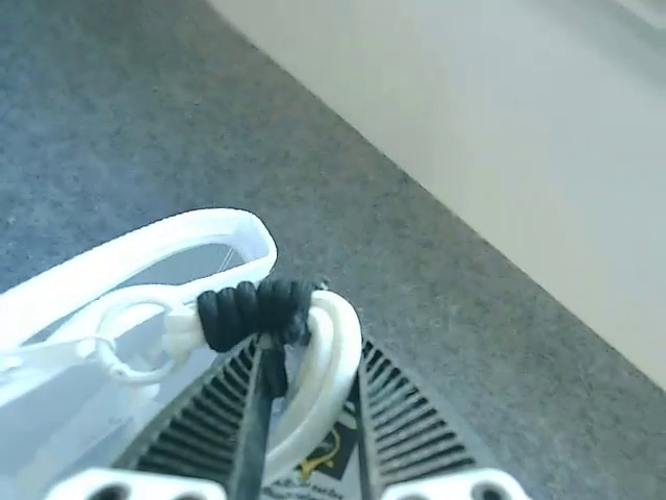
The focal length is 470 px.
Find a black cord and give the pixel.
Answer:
(255, 310)

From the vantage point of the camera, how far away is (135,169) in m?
0.418

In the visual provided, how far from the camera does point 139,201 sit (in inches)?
15.78

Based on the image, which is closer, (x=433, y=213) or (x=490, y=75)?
(x=490, y=75)

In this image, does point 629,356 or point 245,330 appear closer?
point 245,330

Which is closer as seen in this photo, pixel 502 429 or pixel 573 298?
pixel 502 429

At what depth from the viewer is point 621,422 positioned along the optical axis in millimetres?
413

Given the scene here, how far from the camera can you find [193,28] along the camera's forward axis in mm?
548

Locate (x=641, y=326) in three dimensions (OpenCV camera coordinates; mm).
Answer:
(279, 72, 446)

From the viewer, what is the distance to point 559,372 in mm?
424

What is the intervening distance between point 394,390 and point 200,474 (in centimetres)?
4.2

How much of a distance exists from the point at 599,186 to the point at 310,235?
0.252 m

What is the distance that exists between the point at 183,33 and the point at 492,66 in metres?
0.354

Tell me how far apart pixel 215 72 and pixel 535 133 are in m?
0.340

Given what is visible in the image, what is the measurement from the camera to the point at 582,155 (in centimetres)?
39.1

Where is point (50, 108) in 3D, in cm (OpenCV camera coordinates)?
(-27.0, -12.9, 42.9)

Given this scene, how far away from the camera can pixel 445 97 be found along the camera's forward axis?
0.436 m

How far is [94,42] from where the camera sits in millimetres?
492
